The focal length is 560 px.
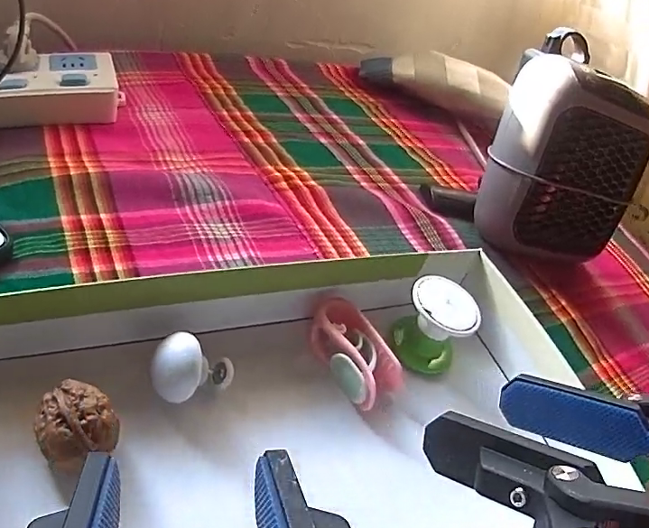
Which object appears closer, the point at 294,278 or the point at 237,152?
the point at 294,278

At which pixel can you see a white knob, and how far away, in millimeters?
[180,365], 184 millimeters

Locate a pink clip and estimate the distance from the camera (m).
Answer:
(347, 347), 0.221 m

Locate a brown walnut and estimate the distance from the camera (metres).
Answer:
(76, 420), 0.152 metres

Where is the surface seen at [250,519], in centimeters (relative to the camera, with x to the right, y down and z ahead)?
(-2.2, 8.5, 17.1)

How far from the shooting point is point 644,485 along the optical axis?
0.245 metres

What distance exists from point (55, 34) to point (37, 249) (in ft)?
0.854

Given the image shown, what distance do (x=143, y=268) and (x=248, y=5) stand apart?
36.3cm

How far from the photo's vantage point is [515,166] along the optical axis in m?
0.316

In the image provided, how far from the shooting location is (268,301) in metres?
0.230

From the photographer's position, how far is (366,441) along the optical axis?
8.29 inches

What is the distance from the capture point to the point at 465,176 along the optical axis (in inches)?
17.00

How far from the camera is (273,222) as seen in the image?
0.300m

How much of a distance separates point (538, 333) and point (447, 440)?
120mm

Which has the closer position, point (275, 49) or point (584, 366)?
point (584, 366)

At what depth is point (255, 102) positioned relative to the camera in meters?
0.422

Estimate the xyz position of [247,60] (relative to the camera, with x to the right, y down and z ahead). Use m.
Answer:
(-0.063, -0.189, 0.487)

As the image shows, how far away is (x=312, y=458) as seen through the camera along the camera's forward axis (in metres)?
0.198

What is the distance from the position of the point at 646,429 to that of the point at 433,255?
5.32 inches

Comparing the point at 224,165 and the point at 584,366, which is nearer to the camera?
the point at 584,366
